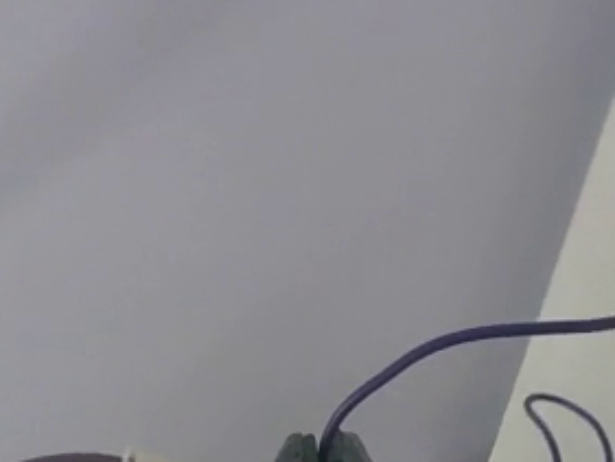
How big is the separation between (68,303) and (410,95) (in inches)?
12.80

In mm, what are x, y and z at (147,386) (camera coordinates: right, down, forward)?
(-141, 137, 747)

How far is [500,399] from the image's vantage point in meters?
0.79

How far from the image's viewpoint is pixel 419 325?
29.57 inches

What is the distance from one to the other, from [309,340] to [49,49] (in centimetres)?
31.1

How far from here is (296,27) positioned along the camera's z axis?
0.66 m

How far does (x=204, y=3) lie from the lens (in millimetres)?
647

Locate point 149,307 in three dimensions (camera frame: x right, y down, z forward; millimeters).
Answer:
(-132, 66, 722)

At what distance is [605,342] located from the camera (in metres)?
0.56

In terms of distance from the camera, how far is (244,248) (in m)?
0.71

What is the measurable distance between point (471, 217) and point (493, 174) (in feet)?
0.13

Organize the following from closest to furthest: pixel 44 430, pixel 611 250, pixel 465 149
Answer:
pixel 611 250, pixel 465 149, pixel 44 430

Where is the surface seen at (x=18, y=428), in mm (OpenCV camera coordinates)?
(-257, 175, 749)

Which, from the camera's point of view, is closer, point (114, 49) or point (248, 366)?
point (114, 49)

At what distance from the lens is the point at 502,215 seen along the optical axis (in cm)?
72.4

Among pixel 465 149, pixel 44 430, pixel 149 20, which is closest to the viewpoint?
pixel 149 20

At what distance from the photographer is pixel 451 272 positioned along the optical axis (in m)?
0.74

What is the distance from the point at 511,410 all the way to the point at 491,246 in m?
0.14

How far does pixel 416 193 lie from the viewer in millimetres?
710

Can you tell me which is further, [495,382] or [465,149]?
[495,382]

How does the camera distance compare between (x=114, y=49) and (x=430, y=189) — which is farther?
(x=430, y=189)

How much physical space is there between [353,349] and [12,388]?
0.982ft

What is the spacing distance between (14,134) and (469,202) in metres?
0.36
